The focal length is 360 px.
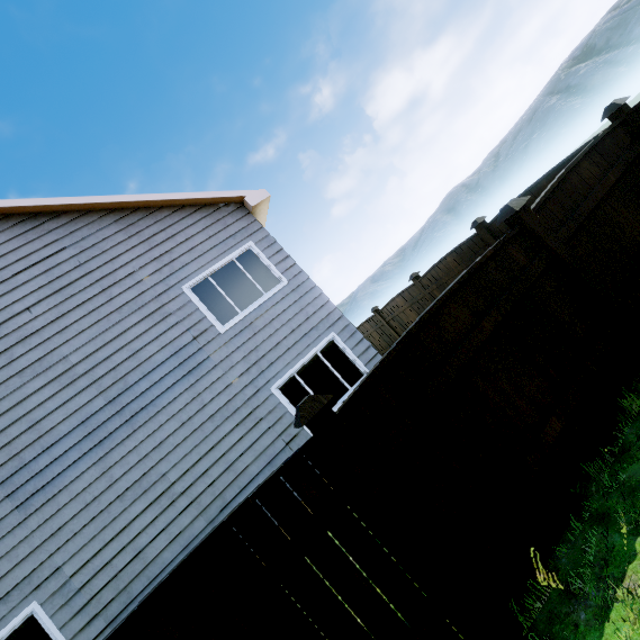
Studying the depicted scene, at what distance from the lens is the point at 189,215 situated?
28.4 ft

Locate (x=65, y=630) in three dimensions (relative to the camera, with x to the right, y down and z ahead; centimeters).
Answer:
(-411, 500, 612)

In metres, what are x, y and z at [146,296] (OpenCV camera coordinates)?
(-3.75, -0.54, 7.89)

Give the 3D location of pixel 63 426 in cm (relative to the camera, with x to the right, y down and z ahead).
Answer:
(-475, 196, 688)

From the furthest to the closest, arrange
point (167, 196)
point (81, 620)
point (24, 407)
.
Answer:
point (167, 196), point (24, 407), point (81, 620)

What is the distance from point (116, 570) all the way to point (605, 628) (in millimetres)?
7172

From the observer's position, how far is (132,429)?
7.12 metres

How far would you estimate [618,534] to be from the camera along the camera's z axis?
8.69 ft

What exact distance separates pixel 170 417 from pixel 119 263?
3.53 metres

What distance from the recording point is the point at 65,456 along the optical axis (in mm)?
6769

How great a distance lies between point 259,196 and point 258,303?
9.02 ft

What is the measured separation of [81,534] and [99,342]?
11.2 ft

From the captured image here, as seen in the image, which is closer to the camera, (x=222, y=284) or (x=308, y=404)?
(x=308, y=404)

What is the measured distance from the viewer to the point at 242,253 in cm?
874

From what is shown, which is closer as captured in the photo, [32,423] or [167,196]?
[32,423]

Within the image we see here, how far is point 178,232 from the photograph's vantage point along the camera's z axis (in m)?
8.46

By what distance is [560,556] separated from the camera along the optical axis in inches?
112

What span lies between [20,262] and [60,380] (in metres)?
2.64

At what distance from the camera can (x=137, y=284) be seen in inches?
312

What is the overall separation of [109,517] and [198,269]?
5083mm

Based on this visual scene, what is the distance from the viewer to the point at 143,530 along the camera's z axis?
6.73m

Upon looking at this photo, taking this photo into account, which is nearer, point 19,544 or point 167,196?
point 19,544

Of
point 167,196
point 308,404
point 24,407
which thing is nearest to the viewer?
point 308,404
